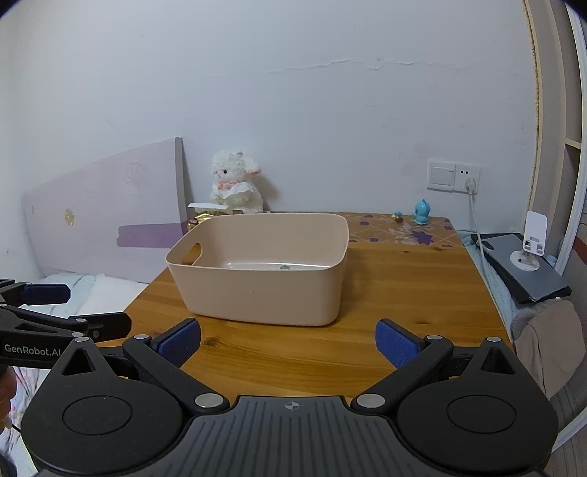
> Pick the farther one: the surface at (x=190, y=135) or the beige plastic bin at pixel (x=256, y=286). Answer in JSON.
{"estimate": "surface at (x=190, y=135)"}
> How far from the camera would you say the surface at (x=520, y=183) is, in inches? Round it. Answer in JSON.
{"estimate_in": 25}
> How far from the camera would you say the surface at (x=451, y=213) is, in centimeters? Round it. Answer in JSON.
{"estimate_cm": 75}
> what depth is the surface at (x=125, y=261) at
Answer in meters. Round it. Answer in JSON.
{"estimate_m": 1.02}
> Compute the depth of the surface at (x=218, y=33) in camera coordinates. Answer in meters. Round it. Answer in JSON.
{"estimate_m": 0.62}
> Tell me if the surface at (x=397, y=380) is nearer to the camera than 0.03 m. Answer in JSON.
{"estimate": false}
